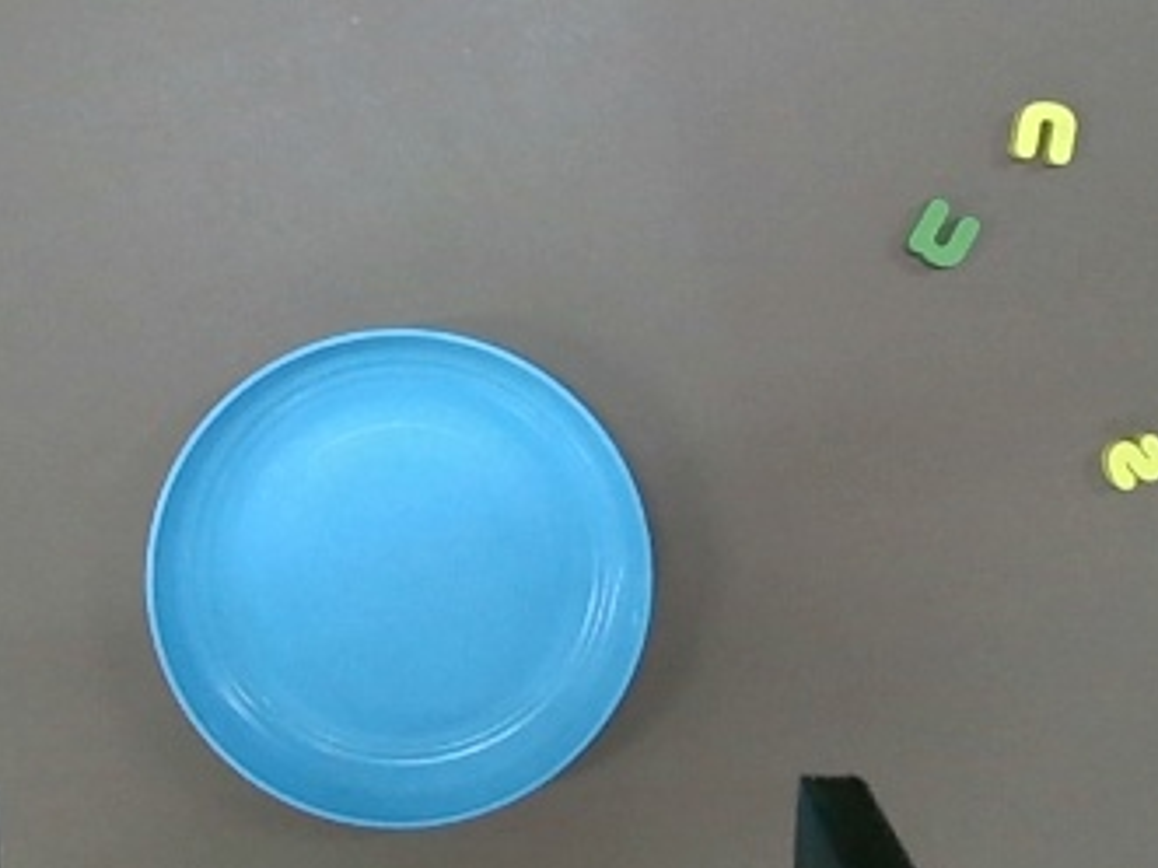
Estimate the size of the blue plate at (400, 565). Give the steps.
Actual size ≈ 19.7 cm
Edge pixels: (148, 579), (648, 579)
Size in pixels = 648 - 148 = 500 px
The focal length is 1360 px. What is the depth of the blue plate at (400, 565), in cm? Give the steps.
Depth = focal length · actual size / size in pixels = 1360 · 19.7 / 500 = 53.6 cm
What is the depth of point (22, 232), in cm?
54.7
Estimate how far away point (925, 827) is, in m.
0.562
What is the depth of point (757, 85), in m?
0.550
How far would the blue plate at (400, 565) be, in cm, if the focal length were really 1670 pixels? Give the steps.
Depth = focal length · actual size / size in pixels = 1670 · 19.7 / 500 = 65.8 cm
